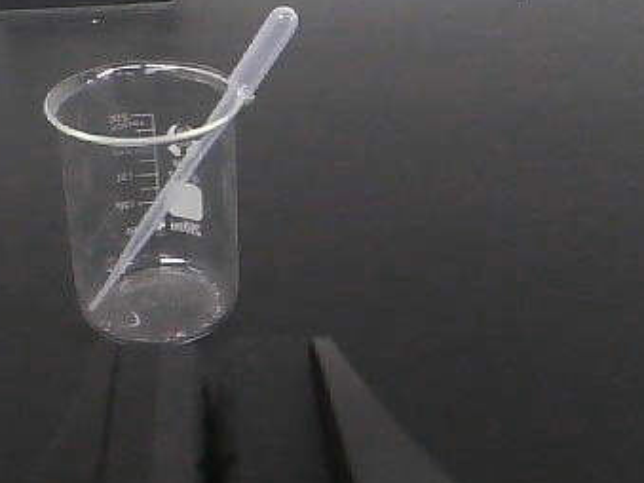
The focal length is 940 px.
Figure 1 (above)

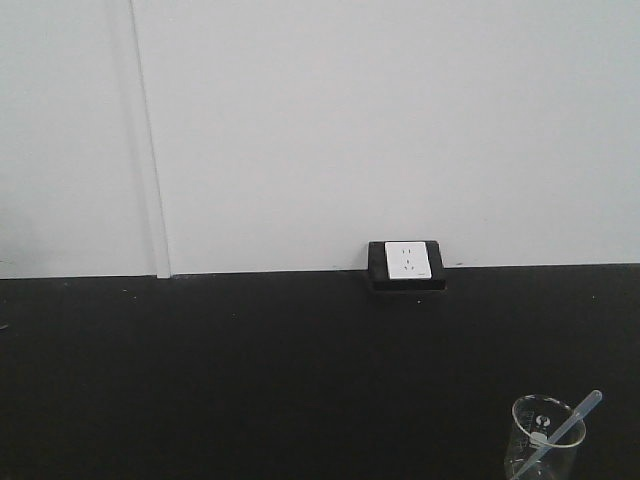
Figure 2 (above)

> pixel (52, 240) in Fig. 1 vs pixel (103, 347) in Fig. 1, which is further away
Pixel (52, 240) in Fig. 1 is further.
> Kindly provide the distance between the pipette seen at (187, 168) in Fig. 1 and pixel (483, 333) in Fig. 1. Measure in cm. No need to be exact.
Looks like 14 cm.
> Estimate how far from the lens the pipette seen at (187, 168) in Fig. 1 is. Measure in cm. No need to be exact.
It's roughly 34 cm from the lens.
